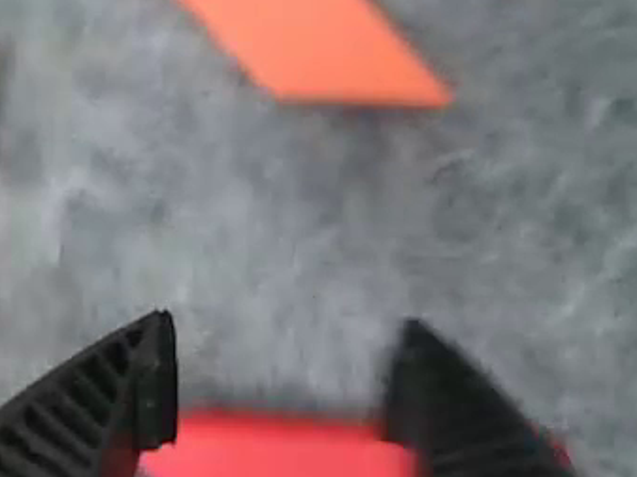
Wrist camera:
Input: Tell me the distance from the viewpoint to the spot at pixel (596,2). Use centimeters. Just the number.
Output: 17.7
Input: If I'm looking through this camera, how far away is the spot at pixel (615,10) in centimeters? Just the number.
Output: 17.8
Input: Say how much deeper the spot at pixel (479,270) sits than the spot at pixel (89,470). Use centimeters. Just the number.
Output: 8.9
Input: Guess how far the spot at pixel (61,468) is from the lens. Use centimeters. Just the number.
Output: 9.2
